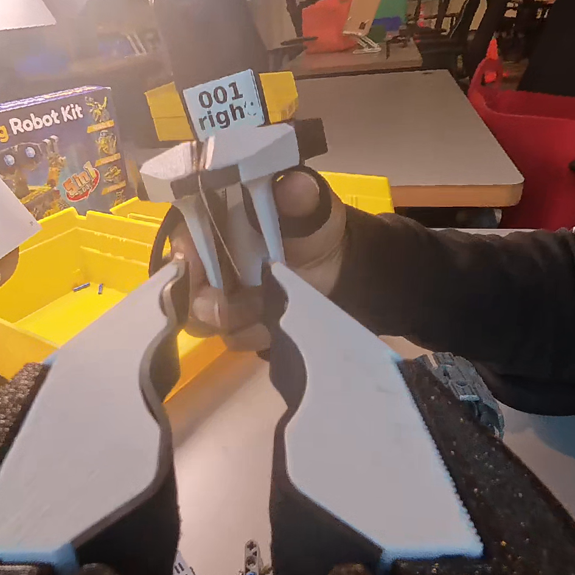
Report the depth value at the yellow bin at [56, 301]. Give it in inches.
23.8
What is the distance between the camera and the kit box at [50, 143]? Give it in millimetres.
629
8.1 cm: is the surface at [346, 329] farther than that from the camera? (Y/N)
Y
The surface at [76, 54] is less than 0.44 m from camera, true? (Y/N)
N
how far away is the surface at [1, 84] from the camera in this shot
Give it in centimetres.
59.8
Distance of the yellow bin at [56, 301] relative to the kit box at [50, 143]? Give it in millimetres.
210
